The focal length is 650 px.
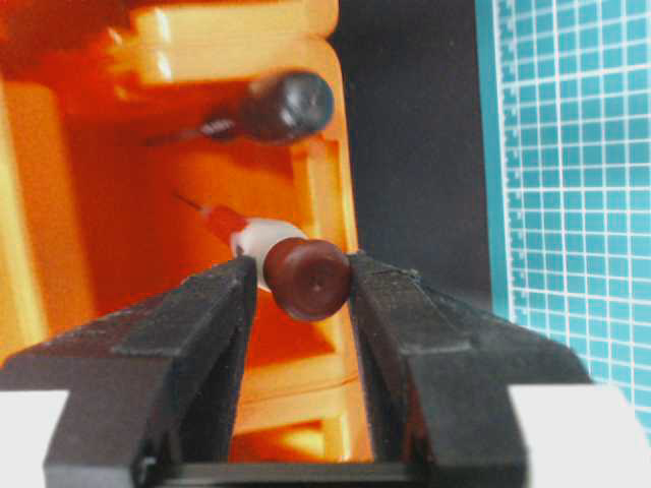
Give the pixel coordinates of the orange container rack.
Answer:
(328,123)

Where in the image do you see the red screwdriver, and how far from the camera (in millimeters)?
[304, 276], 140 millimeters

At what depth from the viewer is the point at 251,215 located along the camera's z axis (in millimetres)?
276

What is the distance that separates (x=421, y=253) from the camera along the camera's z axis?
1.219 feet

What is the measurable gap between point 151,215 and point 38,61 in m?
0.103

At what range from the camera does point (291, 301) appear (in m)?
0.141

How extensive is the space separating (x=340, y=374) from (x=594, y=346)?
159 millimetres

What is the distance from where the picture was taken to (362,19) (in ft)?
1.217

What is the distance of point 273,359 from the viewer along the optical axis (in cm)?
20.2

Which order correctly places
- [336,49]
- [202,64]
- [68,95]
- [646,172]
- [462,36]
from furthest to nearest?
[336,49], [462,36], [646,172], [68,95], [202,64]

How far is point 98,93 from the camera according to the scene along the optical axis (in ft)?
0.688

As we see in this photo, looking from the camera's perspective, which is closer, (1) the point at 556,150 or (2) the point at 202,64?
(2) the point at 202,64

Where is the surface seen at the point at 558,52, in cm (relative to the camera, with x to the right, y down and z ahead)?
(11.0, -8.4, 28.9)

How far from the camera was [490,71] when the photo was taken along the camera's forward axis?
31.7cm

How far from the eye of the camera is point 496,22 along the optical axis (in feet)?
1.013

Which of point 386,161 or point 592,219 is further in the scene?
point 386,161

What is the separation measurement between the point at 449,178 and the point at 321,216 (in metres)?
0.163

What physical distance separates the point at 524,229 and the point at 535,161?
34mm

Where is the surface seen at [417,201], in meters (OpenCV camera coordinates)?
(0.059, -0.022, 0.366)
